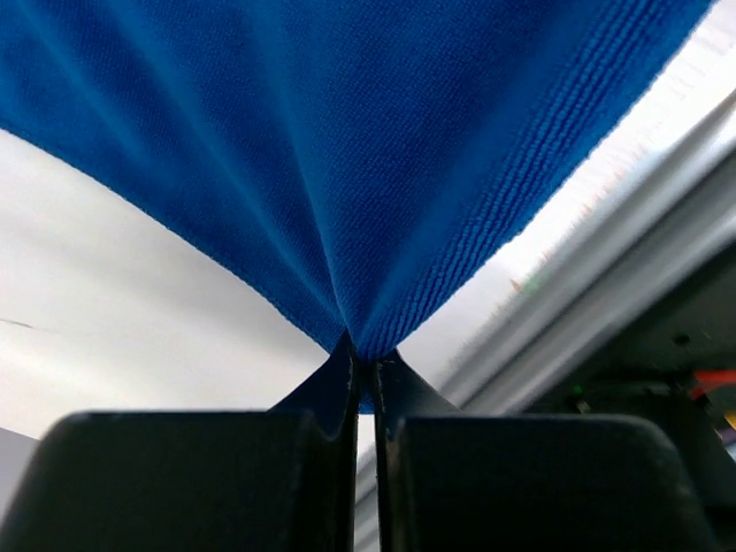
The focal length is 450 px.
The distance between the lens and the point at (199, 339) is 23 cm.
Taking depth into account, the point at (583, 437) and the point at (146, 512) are 3 cm apart.
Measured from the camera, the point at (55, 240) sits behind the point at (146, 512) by 17 cm.
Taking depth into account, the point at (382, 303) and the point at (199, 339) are 15 cm apart.
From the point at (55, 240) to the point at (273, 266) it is 11 cm.
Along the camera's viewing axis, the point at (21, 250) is 21 cm out.
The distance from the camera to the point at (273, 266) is 17 cm.
